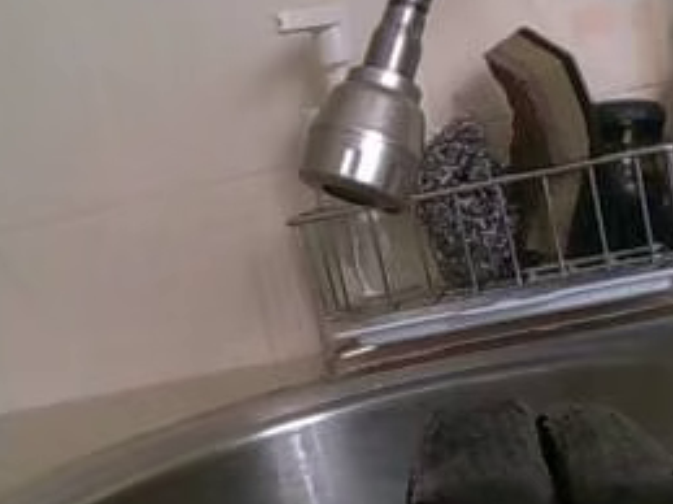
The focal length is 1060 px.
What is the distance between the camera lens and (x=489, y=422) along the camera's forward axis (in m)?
0.09

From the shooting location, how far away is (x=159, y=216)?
63.9 centimetres

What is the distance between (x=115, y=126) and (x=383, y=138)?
31.9cm

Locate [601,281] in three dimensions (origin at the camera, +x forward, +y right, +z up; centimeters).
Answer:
(51.0, 13.1, -1.5)

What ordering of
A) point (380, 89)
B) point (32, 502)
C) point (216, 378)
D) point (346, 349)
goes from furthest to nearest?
point (216, 378) → point (346, 349) → point (32, 502) → point (380, 89)

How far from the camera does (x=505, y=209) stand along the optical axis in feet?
1.72

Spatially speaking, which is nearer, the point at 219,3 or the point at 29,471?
the point at 29,471

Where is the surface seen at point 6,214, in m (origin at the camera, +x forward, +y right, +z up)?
(0.663, -0.195, 0.021)

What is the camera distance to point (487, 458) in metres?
0.08

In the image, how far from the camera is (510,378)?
0.50 meters

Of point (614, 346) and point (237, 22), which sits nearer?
point (614, 346)

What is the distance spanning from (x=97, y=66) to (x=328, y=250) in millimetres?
180

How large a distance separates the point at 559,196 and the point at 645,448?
1.451 feet

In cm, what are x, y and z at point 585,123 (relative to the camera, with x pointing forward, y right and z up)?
(49.1, 11.7, 6.1)

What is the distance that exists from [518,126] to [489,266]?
0.07m

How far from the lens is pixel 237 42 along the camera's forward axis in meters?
0.61

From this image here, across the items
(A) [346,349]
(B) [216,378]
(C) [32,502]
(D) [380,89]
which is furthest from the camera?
(B) [216,378]

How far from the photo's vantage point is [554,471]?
81 millimetres

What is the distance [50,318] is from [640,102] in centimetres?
37.4

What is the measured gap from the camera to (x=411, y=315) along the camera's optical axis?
0.53m

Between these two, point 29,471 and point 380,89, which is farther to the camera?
point 29,471

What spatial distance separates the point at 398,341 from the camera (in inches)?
21.25

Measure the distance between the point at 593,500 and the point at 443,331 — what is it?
464 millimetres
